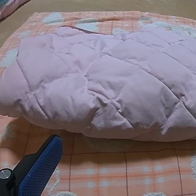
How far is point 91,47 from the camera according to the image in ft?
1.078

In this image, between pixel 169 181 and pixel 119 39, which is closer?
pixel 169 181

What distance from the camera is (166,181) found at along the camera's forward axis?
0.238m

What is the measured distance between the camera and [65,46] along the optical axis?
0.329 m

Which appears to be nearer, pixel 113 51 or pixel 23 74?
pixel 23 74

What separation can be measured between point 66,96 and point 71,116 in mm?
26

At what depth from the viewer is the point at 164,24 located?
2.250 feet

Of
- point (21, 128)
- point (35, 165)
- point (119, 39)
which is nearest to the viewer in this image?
point (35, 165)

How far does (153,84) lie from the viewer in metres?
0.239

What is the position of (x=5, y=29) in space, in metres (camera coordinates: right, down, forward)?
(-0.411, -0.278, 0.667)

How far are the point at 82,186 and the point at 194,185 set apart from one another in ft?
0.552

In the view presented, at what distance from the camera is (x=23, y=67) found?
0.230m

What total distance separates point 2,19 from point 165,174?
3.021ft

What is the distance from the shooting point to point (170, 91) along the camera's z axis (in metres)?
0.237

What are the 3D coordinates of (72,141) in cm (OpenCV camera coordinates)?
(-4.3, 6.9, 28.7)

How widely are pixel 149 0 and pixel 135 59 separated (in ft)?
3.246

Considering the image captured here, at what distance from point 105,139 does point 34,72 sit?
14.9 cm

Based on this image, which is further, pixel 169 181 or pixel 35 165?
pixel 169 181

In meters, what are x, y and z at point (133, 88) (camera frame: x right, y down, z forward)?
(0.047, -0.013, 0.235)

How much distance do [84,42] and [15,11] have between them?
749 millimetres

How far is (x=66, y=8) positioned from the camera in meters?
0.832

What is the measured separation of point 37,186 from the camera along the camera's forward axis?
8.4cm

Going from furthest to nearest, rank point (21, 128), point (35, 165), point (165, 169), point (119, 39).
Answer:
1. point (119, 39)
2. point (21, 128)
3. point (165, 169)
4. point (35, 165)
